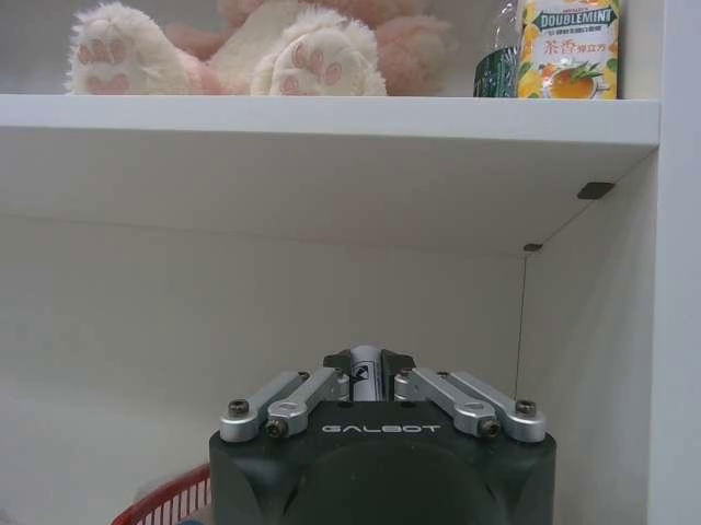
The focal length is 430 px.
The red basket @ (165, 504) appears at a camera distance of 309 millimeters.
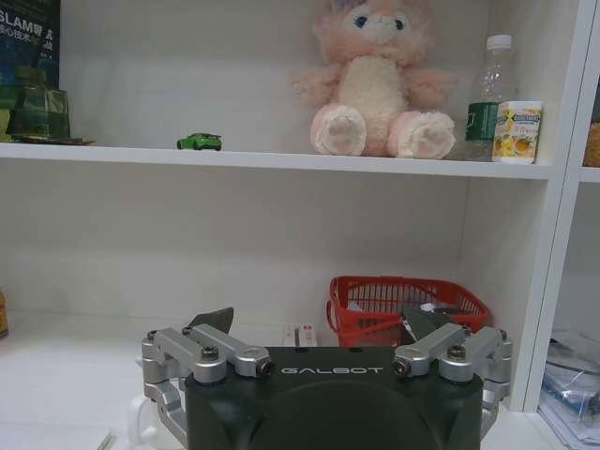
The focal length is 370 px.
The tiny green toy car @ (199, 141) appears at a camera distance of 507 millimeters.
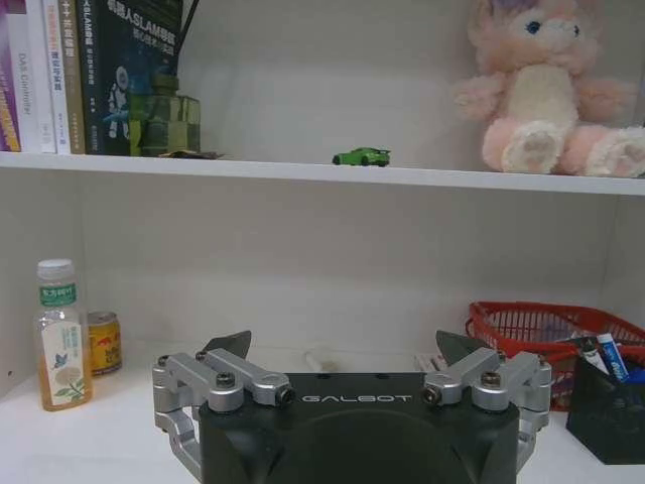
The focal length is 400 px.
The car @ (362, 155) appears at a camera distance of 504 millimeters.
